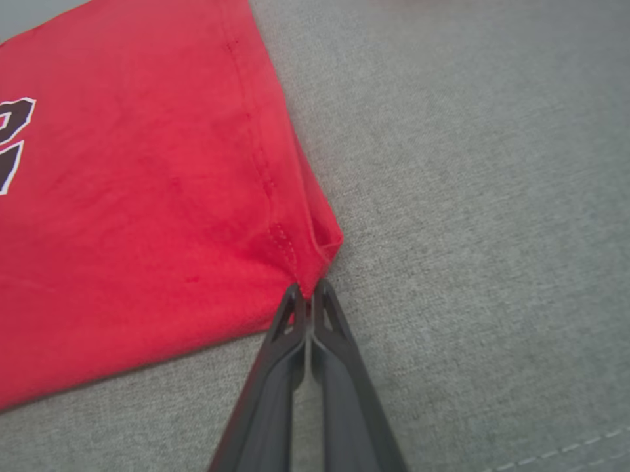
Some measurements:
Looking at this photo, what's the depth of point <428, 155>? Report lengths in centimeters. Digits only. 12.2
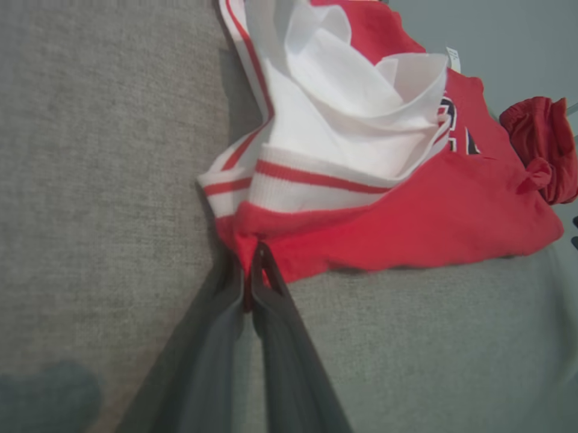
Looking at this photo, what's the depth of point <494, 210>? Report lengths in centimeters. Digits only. 24.1
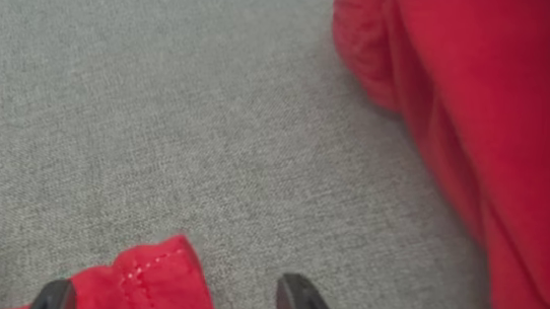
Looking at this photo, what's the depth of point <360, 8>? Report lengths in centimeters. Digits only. 14.7
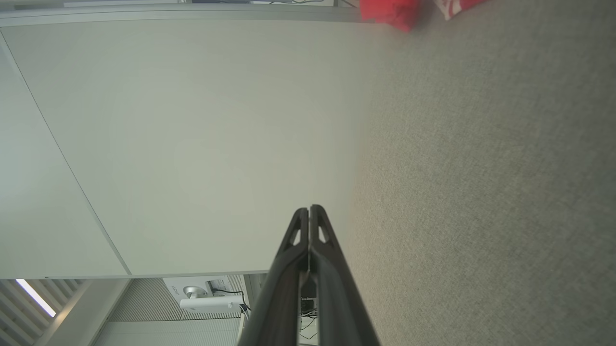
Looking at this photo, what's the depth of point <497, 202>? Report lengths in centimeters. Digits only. 14.3
